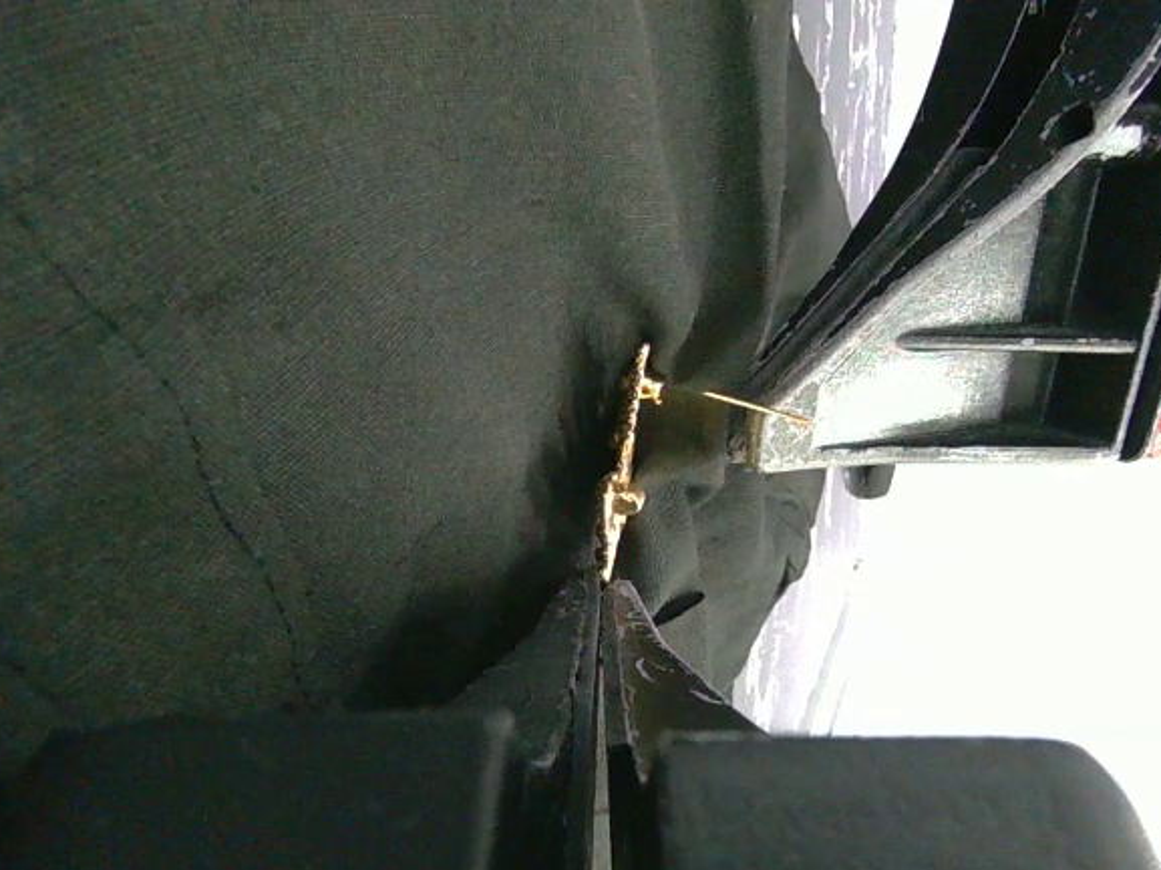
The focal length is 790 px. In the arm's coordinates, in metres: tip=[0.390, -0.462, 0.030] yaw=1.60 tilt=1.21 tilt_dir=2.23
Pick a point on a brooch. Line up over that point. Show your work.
Brooch: at (622, 454)
Going straight down, the gripper lands at: (582, 587)
Gap right in the image ~ 0.008 m
Gap up in the image ~ 0.025 m
Image right, in the arm's axes = (cos(yaw), sin(yaw)) = (cos(1.60), sin(1.60)) = (-0.029, 1.000)
Image up, in the arm's axes = (-sin(yaw), cos(yaw)) = (-1.000, -0.029)
Move = gap right * image right + gap up * image up = 0.008 * (-0.029, 1.000) + 0.025 * (-1.000, -0.029) = (-0.025, 0.007) m
New position = tip + move = (0.390, -0.462) + (-0.025, 0.007) = (0.365, -0.455) m
Distance to move = sqrt((-0.025)**2 + 0.007**2) = 0.026 m
Lined up before moving (within 0.02 m)? 0.026 >= 0.02, so no
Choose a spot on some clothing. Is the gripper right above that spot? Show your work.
Clothing: at (268, 303)
Going straight down, the gripper lands at: (582, 587)
Gap right in the image ~ -0.068 m
Gap up in the image ~ 0.056 m
Image right, in the arm's axes = (cos(yaw), sin(yaw)) = (cos(1.60), sin(1.60)) = (-0.029, 1.000)
Image up, in the arm's axes = (-sin(yaw), cos(yaw)) = (-1.000, -0.029)
Move = gap right * image right + gap up * image up = -0.068 * (-0.029, 1.000) + 0.056 * (-1.000, -0.029) = (-0.054, -0.070) m
New position = tip + move = (0.390, -0.462) + (-0.054, -0.070) = (0.336, -0.532) m
Distance to move = sqrt((-0.054)**2 + (-0.070)**2) = 0.088 m
Lined up (within 0.02 m)? 0.088 >= 0.02, so no
